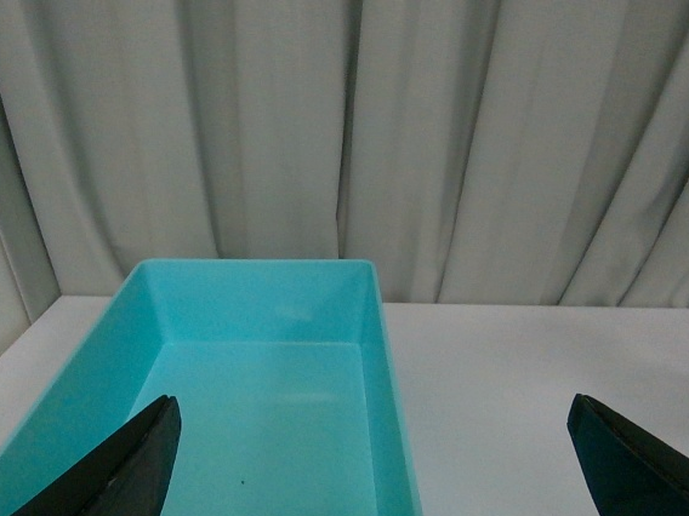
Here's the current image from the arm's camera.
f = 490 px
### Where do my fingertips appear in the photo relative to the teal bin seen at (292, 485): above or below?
above

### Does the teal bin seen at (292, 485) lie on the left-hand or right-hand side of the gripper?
left

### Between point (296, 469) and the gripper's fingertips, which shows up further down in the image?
point (296, 469)

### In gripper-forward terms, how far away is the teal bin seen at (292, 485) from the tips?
17.4 centimetres

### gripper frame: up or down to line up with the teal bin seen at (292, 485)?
down

